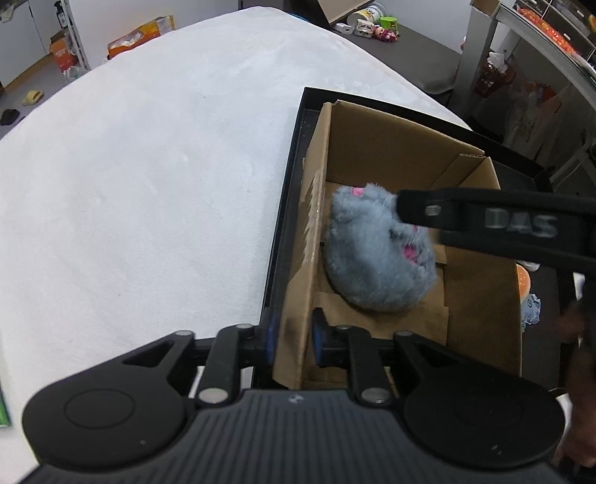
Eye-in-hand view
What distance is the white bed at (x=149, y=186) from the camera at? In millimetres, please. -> 243 millimeters.
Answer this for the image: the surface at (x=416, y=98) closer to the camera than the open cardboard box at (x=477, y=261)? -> no
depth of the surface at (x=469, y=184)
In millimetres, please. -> It's about 200 millimeters away.
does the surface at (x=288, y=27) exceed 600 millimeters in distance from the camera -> no
